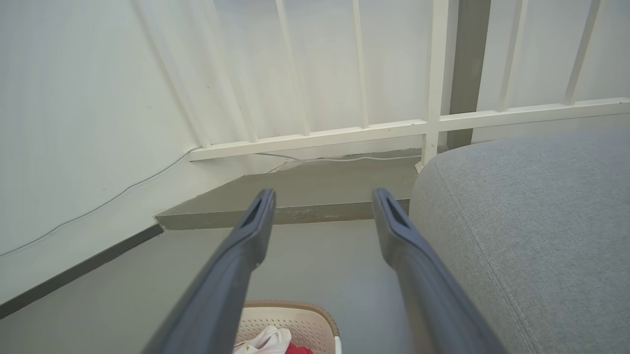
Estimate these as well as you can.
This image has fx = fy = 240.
I want to know how far pixel column 351, row 238 is from the camera. In m, please.

That's 0.720 m.

I want to know how far pixel column 128, row 213 is from the camera. In m, please.

That's 0.833 m.

I want to know how far pixel column 346, row 307 is from the camera. In m, please.

That's 0.550 m.

I want to know how far pixel column 489, row 295 is from the camera. In m, please.

That's 0.228 m.

